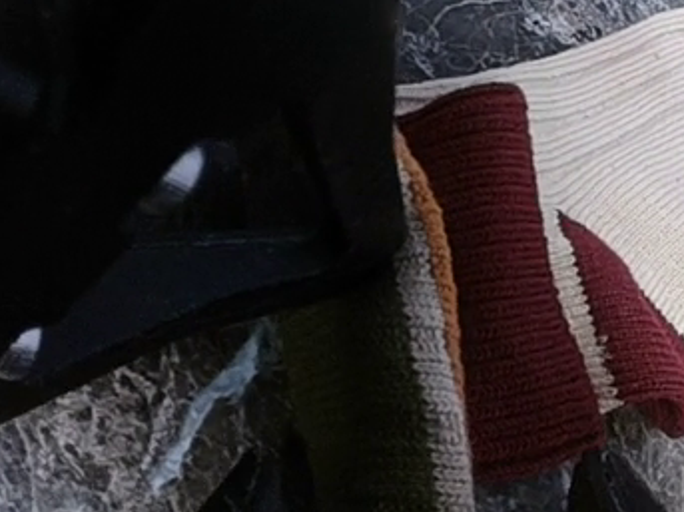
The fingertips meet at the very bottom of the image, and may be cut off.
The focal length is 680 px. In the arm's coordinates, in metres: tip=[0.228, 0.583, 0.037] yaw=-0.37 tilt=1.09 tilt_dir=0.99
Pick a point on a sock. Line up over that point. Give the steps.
Sock: pixel (623, 182)
Going straight down, the gripper lands at: (426, 509)
Error right in the picture ≈ 0.053 m
Error up in the picture ≈ 0.074 m
Picture right, in the arm's axes = (cos(yaw), sin(yaw)) = (cos(-0.37), sin(-0.37)) = (0.932, -0.362)
Picture up, in the arm's axes = (-sin(yaw), cos(yaw)) = (0.362, 0.932)
Move = error right × picture right + error up × picture up = 0.053 × (0.932, -0.362) + 0.074 × (0.362, 0.932) = (0.076, 0.050) m
New position = tip + move = (0.228, 0.583) + (0.076, 0.050) = (0.304, 0.633) m
Length of the move = √(0.076² + 0.050²) = 0.091 m
Lined up before the move (within 0.02 m)? 0.091 ≥ 0.02, so no
